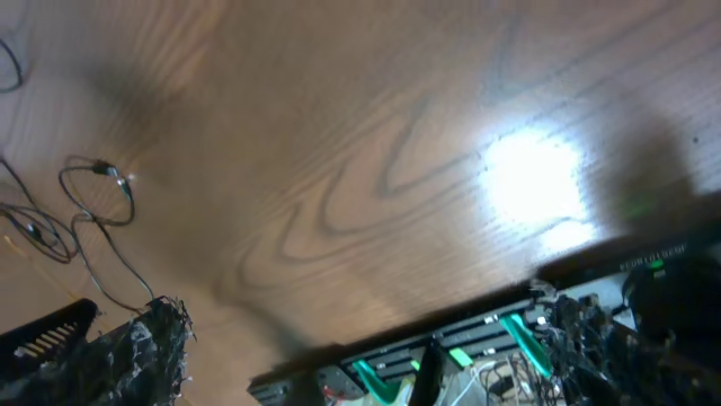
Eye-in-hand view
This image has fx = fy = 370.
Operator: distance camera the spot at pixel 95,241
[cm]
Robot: It's about 69.0 centimeters away.
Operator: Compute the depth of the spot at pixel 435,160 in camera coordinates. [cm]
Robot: 33.0 centimeters or so.
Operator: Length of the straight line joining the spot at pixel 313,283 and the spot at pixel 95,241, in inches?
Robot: Estimated: 19.1 inches.
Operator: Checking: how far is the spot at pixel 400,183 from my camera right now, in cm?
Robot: Roughly 35.6 centimeters.
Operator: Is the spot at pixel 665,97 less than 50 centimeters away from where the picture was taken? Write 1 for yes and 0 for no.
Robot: 1
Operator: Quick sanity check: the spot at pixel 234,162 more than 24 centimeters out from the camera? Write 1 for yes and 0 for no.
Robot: 1
